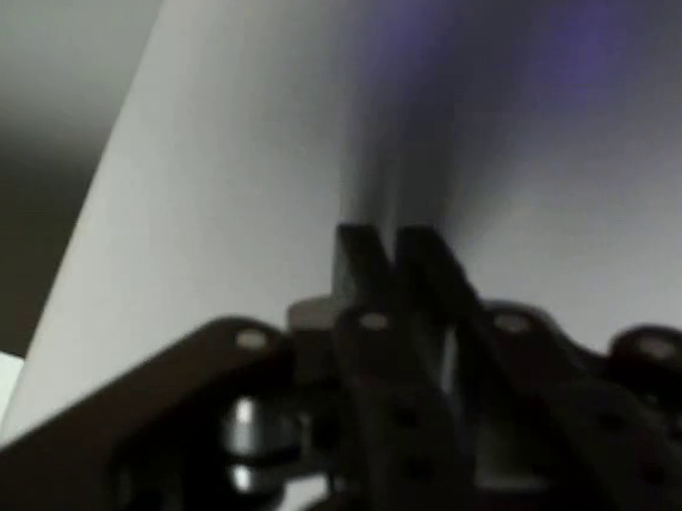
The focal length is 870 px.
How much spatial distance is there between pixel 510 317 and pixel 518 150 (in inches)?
3.08

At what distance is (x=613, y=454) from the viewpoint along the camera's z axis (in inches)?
3.87

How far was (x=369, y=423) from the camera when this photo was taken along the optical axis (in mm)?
99

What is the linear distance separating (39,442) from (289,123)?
0.115 m

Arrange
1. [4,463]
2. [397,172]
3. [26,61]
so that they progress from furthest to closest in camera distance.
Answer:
1. [26,61]
2. [397,172]
3. [4,463]

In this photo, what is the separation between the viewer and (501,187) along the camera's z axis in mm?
205

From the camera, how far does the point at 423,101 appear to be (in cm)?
20.2

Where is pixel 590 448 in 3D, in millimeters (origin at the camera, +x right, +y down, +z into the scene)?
(26, 20, 99)

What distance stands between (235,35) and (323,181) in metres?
0.039

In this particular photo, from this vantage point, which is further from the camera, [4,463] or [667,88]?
[667,88]

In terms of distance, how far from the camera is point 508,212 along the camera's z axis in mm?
205

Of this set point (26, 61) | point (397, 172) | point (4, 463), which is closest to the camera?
point (4, 463)

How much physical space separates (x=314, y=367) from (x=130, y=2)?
100.4 centimetres

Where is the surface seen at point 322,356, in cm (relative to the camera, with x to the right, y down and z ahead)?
(-0.3, 1.5, 12.9)

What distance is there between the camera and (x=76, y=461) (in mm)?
94

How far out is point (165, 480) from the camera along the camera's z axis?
0.348ft

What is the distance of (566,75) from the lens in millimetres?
207

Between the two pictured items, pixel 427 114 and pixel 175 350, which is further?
pixel 427 114

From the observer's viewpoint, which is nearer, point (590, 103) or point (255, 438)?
point (255, 438)

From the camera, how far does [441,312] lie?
14.7cm

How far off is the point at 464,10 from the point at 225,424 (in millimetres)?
125

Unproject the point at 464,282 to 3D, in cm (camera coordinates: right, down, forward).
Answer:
(2.0, 0.4, 15.1)

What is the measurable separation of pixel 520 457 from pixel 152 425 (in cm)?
4.7
